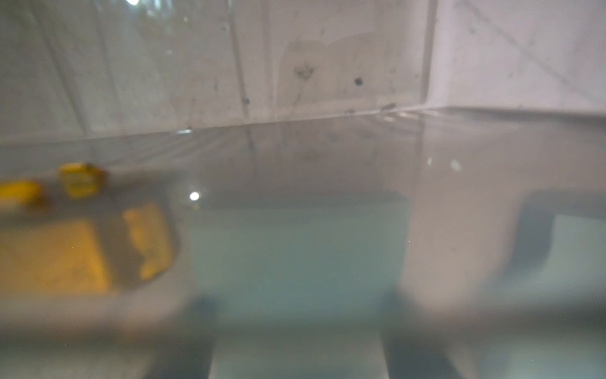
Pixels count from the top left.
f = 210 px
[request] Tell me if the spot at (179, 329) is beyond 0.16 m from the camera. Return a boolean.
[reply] false
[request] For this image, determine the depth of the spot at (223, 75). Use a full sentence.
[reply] Relative to the camera, the spot at (223, 75) sits at a depth of 7.4 cm.
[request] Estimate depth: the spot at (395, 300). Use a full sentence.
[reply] The spot at (395, 300) sits 8.4 cm from the camera.
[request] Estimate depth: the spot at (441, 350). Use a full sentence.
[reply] The spot at (441, 350) is at a depth of 8.2 cm.
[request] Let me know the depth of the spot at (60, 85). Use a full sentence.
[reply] From the viewpoint of this photo, the spot at (60, 85) is 7.5 cm away.
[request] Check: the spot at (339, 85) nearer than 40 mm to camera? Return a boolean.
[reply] false
